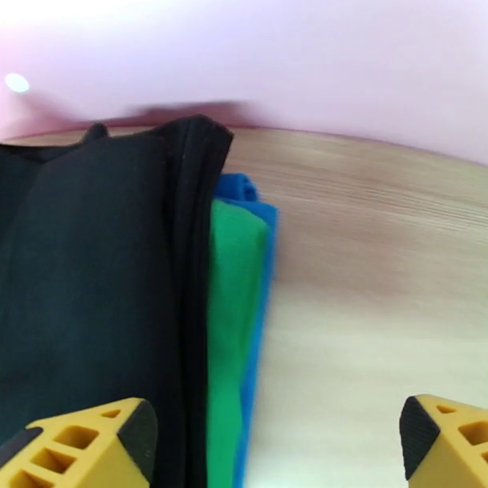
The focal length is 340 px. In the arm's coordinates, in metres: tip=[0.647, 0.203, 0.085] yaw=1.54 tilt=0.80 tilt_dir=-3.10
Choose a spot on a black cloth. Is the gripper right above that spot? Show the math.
Black cloth: pixel (76, 246)
Spot straight below the gripper: (288, 395)
Error right in the picture ≈ -0.084 m
Error up in the picture ≈ 0.059 m
Picture right, in the arm's axes = (cos(yaw), sin(yaw)) = (cos(1.54), sin(1.54)) = (0.031, 1.000)
Picture up, in the arm's axes = (-sin(yaw), cos(yaw)) = (-1.000, 0.031)
Move = error right × picture right + error up × picture up = -0.084 × (0.031, 1.000) + 0.059 × (-1.000, 0.031) = (-0.062, -0.082) m
New position = tip + move = (0.647, 0.203) + (-0.062, -0.082) = (0.585, 0.121) m
Length of the move = √((-0.062)² + (-0.082)²) = 0.103 m
Lined up (within 0.02 m)? 0.103 ≥ 0.02, so no
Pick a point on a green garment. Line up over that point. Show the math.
Green garment: pixel (238, 234)
Spot straight below the gripper: (288, 395)
Error right in the picture ≈ -0.016 m
Error up in the picture ≈ 0.067 m
Picture right, in the arm's axes = (cos(yaw), sin(yaw)) = (cos(1.54), sin(1.54)) = (0.031, 1.000)
Picture up, in the arm's axes = (-sin(yaw), cos(yaw)) = (-1.000, 0.031)
Move = error right × picture right + error up × picture up = -0.016 × (0.031, 1.000) + 0.067 × (-1.000, 0.031) = (-0.067, -0.014) m
New position = tip + move = (0.647, 0.203) + (-0.067, -0.014) = (0.580, 0.189) m
Length of the move = √((-0.067)² + (-0.014)²) = 0.068 m
Already lined up (within 0.02 m)? 0.068 ≥ 0.02, so no
